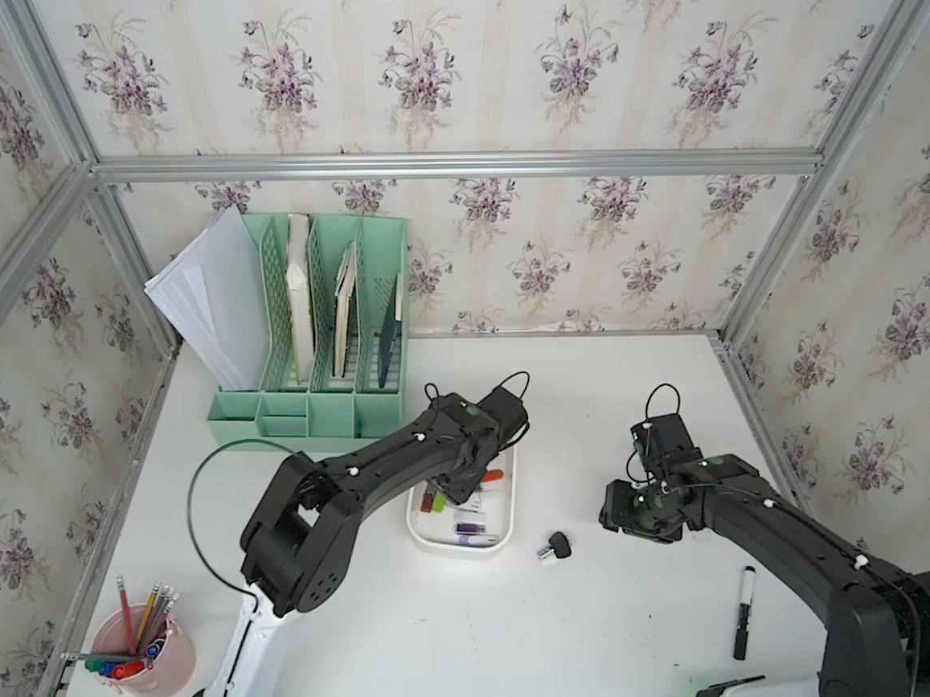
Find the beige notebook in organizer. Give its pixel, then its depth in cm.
(350, 267), 104.1 cm
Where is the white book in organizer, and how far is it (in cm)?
(297, 276), 94.5 cm
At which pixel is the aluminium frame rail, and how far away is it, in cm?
(677, 162), 98.0 cm
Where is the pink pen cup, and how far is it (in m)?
(140, 649), 0.776 m
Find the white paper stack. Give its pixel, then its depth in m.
(214, 295), 0.965 m
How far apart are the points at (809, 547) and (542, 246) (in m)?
0.75
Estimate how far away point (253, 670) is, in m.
0.59
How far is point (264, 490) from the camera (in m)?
0.56
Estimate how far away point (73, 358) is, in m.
0.95
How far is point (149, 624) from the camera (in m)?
0.76
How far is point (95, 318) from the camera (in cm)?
101.2
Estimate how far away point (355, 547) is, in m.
0.56
